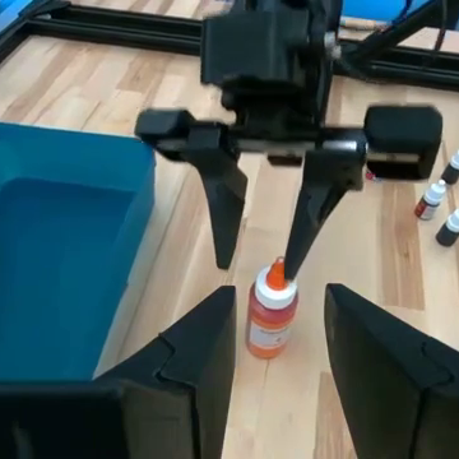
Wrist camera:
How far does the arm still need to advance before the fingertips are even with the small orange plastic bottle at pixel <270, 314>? Estimated 0.140 m.
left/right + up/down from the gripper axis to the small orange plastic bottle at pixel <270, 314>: The gripper should go 0.005 m to the right and 0.087 m down.
